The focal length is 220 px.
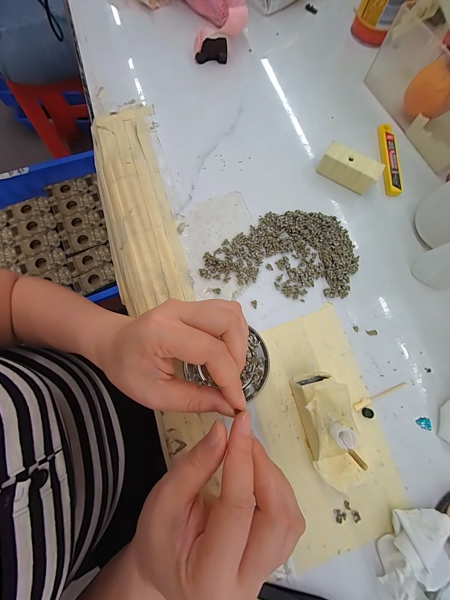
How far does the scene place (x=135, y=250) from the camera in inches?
9.40

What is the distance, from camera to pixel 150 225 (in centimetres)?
24.5

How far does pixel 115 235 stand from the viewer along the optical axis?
0.25 metres

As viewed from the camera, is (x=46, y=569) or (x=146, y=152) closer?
(x=46, y=569)

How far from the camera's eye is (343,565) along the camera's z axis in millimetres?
187

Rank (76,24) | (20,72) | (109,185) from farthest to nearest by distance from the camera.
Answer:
(20,72), (76,24), (109,185)

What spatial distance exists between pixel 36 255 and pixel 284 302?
0.59m

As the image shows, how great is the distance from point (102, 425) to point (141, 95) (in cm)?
42.8

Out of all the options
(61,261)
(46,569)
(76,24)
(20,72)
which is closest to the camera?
(46,569)

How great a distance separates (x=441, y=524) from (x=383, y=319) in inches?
6.66

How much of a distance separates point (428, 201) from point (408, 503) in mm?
297

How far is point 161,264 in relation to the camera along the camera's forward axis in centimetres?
23.3

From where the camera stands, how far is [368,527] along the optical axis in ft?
0.63

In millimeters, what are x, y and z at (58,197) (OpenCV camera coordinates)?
(-419, -260, 564)

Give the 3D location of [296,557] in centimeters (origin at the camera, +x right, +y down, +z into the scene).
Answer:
(5.9, 21.4, 18.8)

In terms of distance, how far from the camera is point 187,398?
0.486ft

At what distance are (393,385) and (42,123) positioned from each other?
1694mm

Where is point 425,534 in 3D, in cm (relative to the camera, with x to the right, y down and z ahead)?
(15.9, 18.5, 17.9)

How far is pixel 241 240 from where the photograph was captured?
9.81 inches

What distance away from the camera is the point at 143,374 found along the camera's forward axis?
0.15 metres

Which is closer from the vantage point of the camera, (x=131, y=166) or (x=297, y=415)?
(x=297, y=415)

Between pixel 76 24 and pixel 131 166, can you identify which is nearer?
pixel 131 166

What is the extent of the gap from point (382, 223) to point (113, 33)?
0.47 metres
